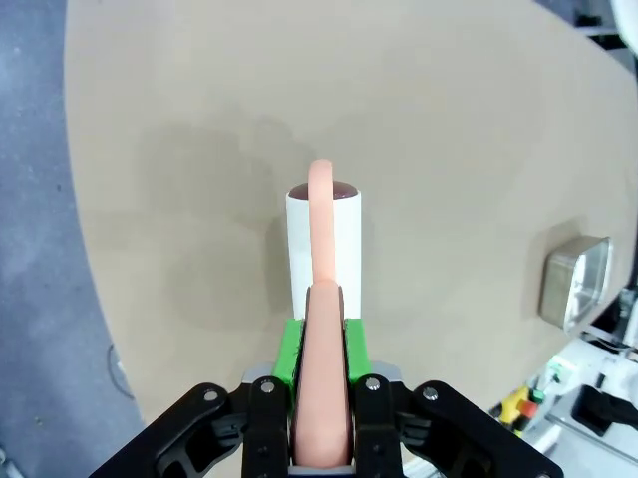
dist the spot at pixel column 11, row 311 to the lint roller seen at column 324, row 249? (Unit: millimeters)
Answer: 1162
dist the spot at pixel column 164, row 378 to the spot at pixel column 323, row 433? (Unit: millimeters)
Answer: 191
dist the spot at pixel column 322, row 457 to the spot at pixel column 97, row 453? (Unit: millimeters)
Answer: 1453
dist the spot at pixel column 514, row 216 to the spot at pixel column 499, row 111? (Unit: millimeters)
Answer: 127
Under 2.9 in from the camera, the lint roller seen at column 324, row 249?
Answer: no
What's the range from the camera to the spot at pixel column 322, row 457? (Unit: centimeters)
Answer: 8.7
